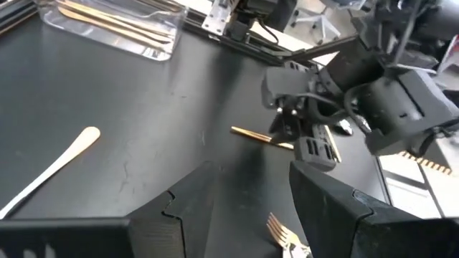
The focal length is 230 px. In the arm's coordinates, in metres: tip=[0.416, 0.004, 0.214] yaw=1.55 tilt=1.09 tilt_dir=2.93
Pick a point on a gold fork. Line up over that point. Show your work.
Gold fork: pixel (284, 236)
Where the gripper would land: below the picture
Gap right in the picture ≈ 0.140 m
Gap up in the picture ≈ 0.039 m
Picture right, in the arm's axes = (cos(yaw), sin(yaw)) = (cos(1.55), sin(1.55)) = (0.021, 1.000)
Picture up, in the arm's axes = (-sin(yaw), cos(yaw)) = (-1.000, 0.021)
Move = gap right * picture right + gap up * picture up = 0.140 * (0.021, 1.000) + 0.039 * (-1.000, 0.021) = (-0.036, 0.141) m
Goal = tip + move = (0.416, 0.004) + (-0.036, 0.141) = (0.380, 0.145) m
Length of the move = sqrt((-0.036)^2 + 0.141^2) = 0.146 m
Lined up before the move (within 0.02 m)? 0.146 >= 0.02, so no
